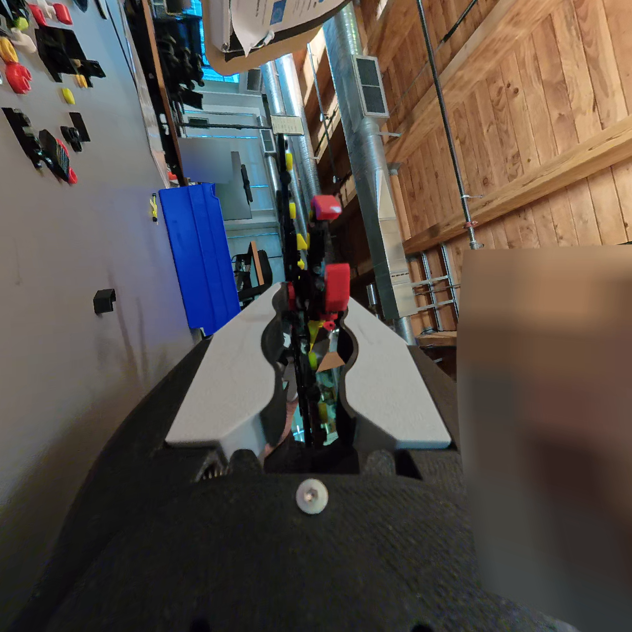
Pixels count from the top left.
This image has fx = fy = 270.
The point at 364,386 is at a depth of 0.078 metres.
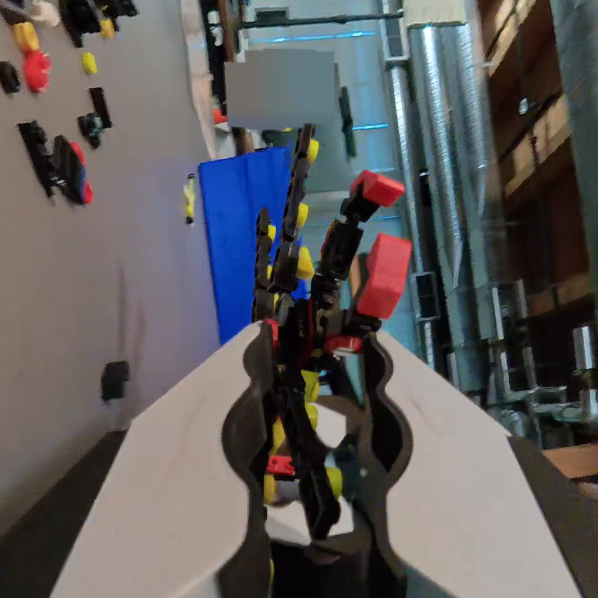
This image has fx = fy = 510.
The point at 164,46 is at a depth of 0.474 metres.
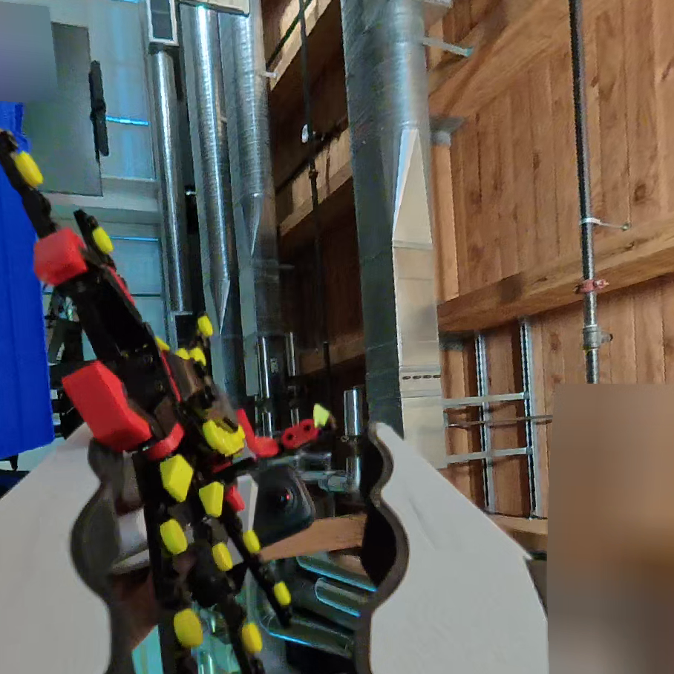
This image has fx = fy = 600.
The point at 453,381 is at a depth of 3.946 metres.
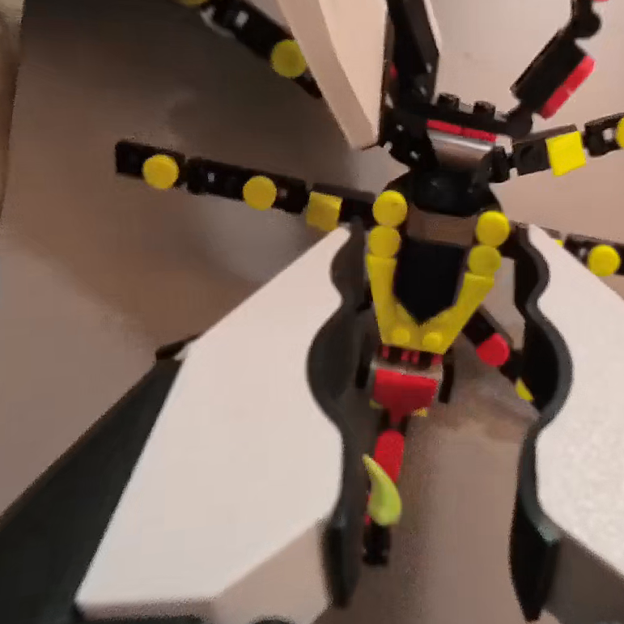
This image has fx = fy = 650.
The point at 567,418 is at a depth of 0.079 metres.
